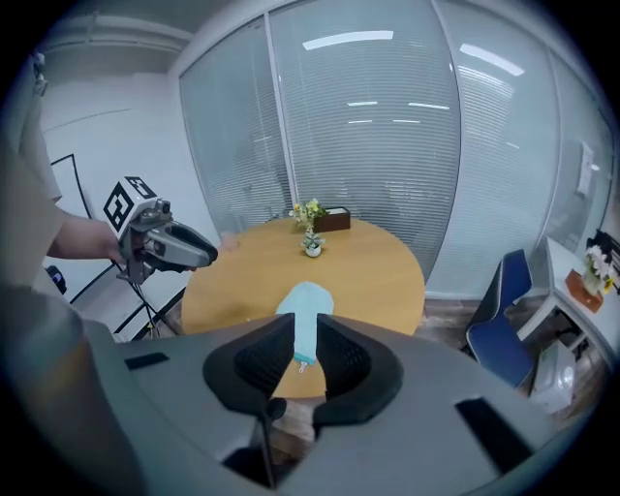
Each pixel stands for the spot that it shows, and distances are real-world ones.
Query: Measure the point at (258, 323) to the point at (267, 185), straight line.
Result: 46.5 inches
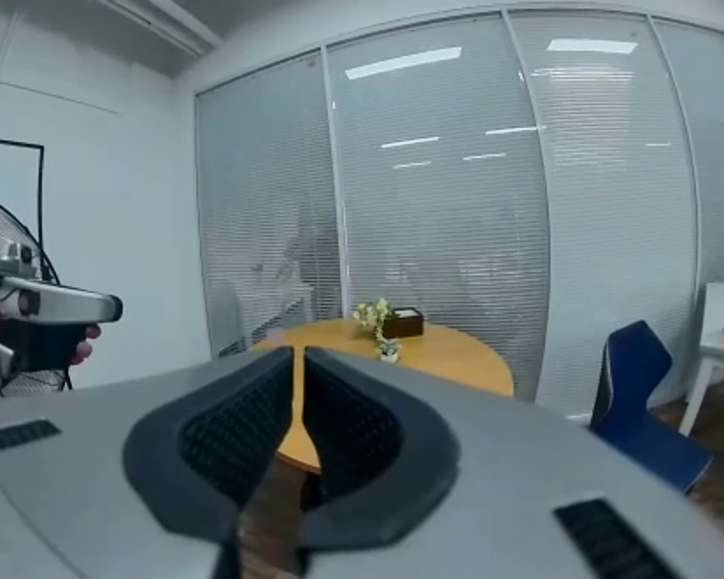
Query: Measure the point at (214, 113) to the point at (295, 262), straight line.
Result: 51.1 inches
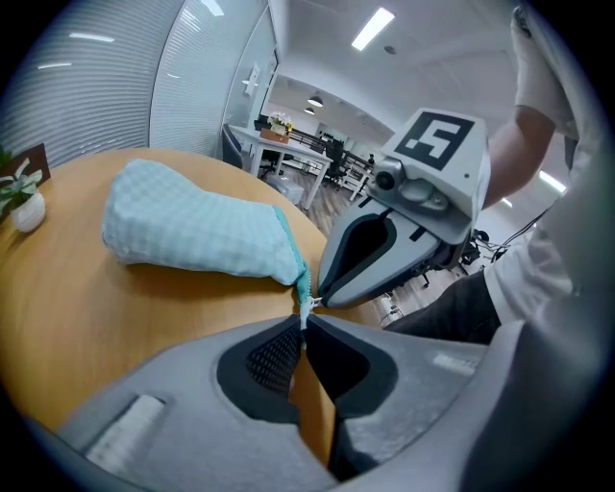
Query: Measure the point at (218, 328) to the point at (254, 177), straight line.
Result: 12.9 inches
